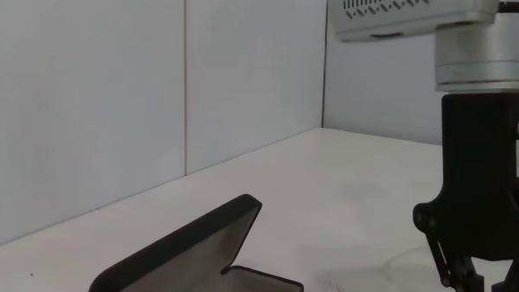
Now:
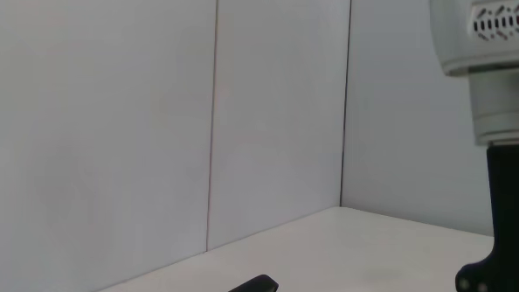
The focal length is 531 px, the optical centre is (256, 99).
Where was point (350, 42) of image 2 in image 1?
out of view
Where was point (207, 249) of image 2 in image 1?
[186, 173]
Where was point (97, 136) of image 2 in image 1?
[57, 54]
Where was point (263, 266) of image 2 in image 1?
[245, 185]
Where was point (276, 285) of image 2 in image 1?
[260, 204]
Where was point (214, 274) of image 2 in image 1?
[194, 197]
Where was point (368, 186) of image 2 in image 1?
[349, 106]
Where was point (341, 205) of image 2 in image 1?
[322, 125]
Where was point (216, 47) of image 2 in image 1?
out of view
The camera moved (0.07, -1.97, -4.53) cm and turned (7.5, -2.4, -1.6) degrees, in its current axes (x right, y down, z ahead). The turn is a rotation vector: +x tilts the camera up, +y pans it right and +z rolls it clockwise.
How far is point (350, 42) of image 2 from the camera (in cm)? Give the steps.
Match in image 1: out of view, so can't triangulate
Estimated depth: about 100.5 cm
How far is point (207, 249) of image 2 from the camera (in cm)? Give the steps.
Match in image 1: (186, 173)
Lens distortion: small
With the camera's turn undone = (186, 173) rotated by (-7.5, 2.4, 1.6) degrees = (204, 243)
Shift in y = 243 - 249 = -6 px, too small to triangulate
Estimated depth: about 73.1 cm
